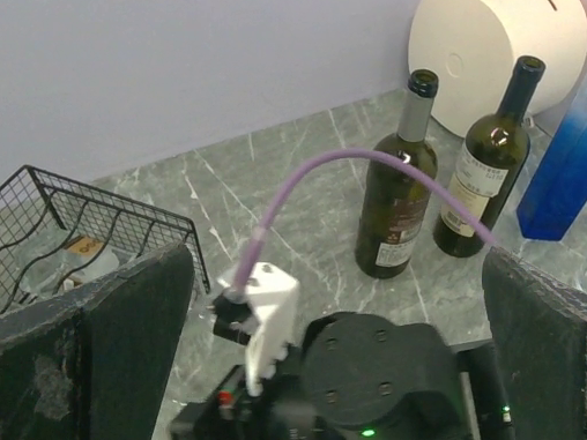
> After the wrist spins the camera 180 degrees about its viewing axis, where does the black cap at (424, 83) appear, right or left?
Left
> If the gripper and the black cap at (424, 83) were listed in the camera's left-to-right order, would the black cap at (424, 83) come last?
Yes
